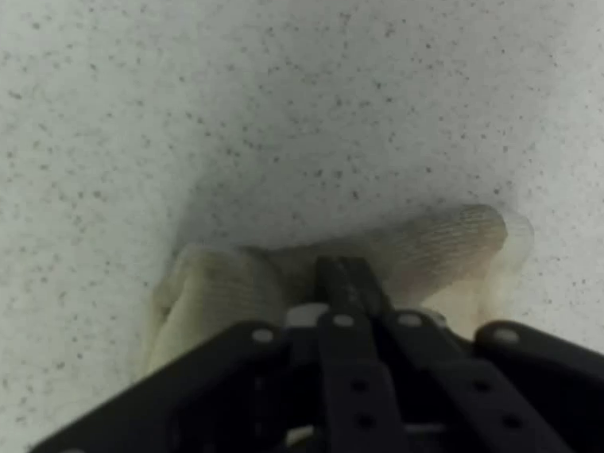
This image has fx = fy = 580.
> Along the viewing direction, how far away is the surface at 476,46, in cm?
23 centimeters
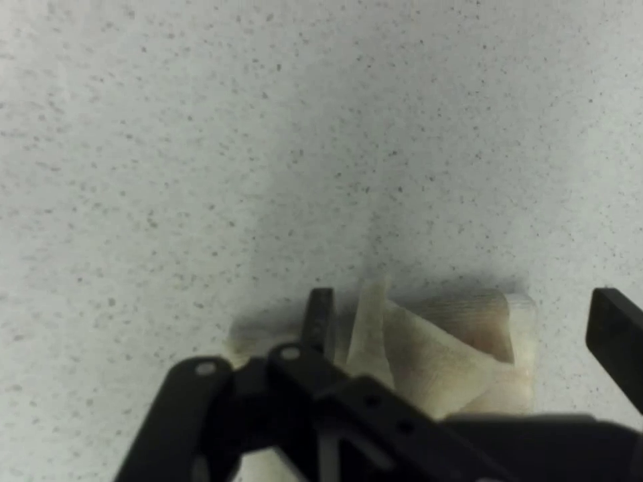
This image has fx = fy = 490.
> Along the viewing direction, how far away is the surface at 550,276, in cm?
27 centimeters
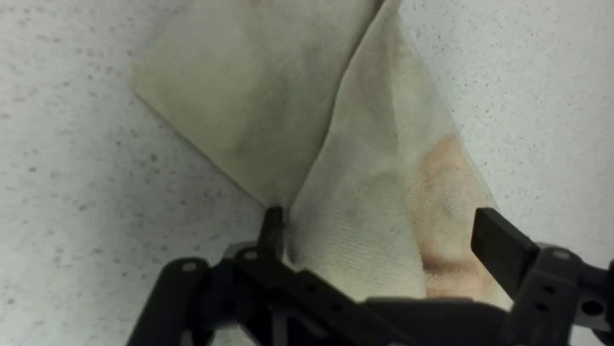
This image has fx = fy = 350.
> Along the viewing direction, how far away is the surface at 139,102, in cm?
14 centimeters
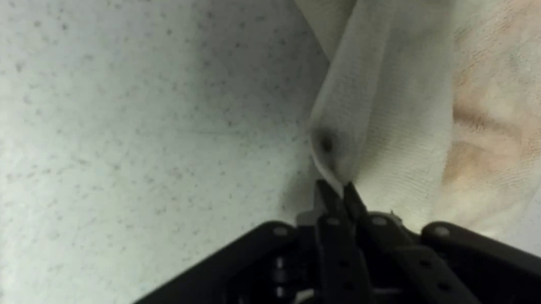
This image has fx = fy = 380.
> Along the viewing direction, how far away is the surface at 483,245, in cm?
11 centimeters
